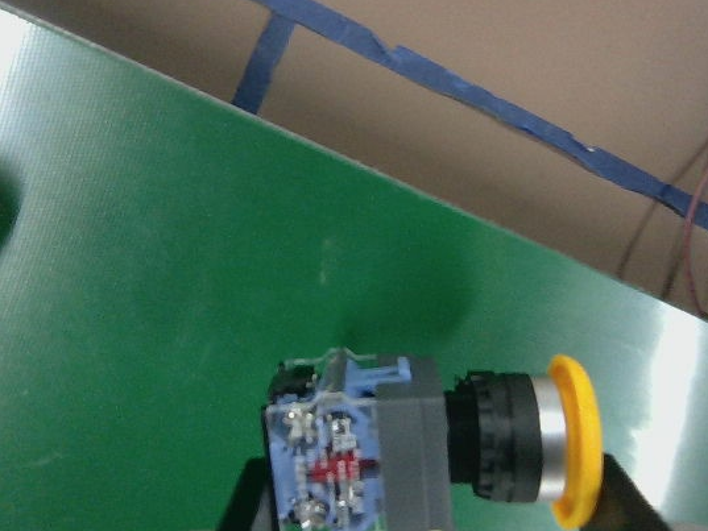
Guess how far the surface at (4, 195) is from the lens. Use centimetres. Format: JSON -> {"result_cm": 19.5}
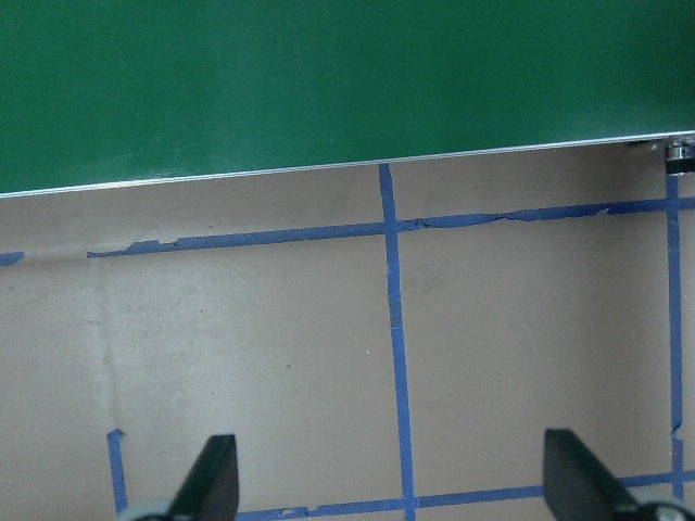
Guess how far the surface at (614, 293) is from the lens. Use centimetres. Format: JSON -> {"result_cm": 43.2}
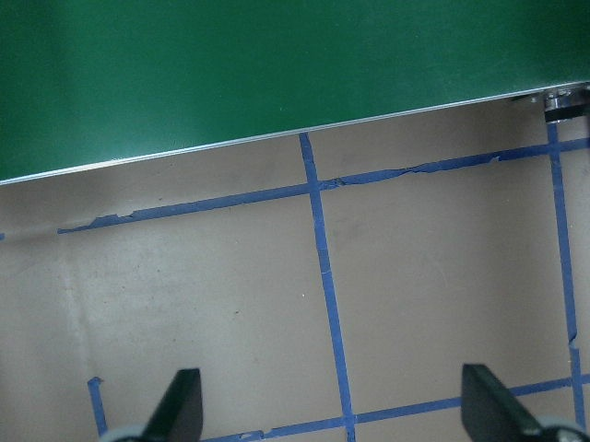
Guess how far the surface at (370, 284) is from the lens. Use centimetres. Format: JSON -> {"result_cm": 43.0}
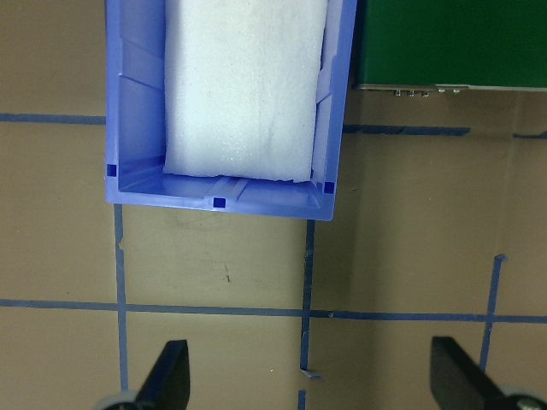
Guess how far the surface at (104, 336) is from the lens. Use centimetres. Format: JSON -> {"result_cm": 52.9}
